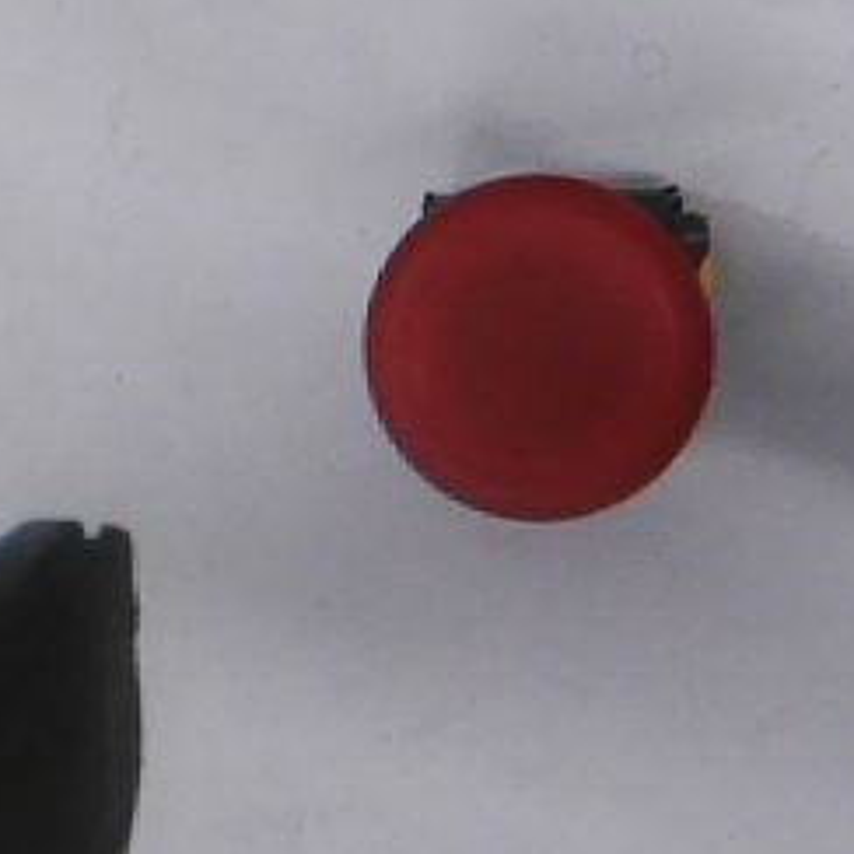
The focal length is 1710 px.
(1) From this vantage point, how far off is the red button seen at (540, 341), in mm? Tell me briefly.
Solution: Along the camera's viewing axis, the red button seen at (540, 341) is 188 mm out.
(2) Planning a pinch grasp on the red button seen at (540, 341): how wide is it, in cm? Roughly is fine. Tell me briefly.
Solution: In reality, the red button seen at (540, 341) is 4 cm wide.
